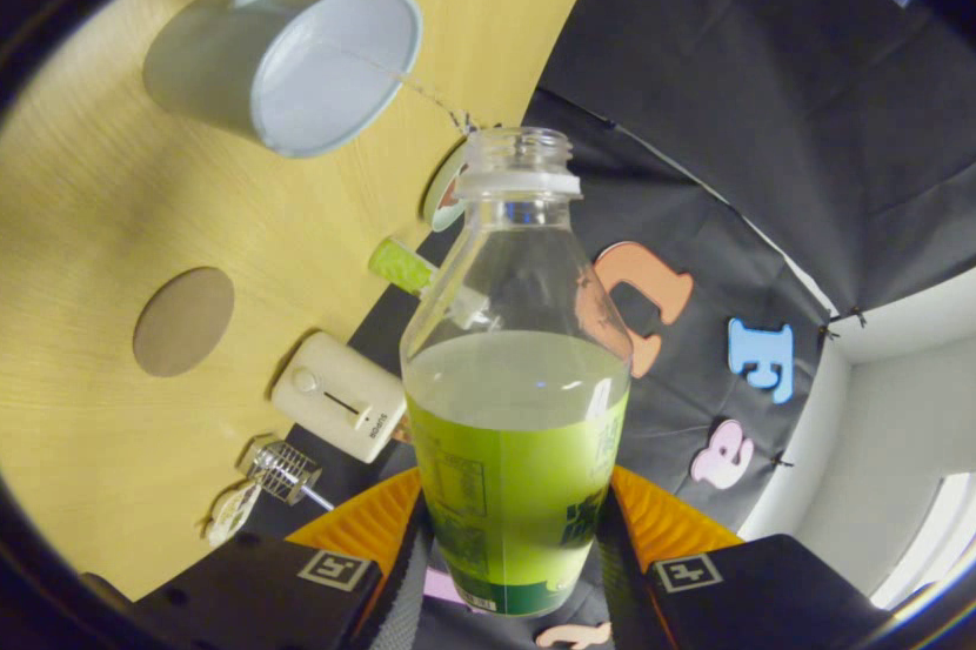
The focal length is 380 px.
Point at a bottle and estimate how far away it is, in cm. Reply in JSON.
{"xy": [517, 373], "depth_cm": 7.9}
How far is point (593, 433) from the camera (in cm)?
8.3
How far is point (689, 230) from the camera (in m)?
0.958
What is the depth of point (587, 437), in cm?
8.3
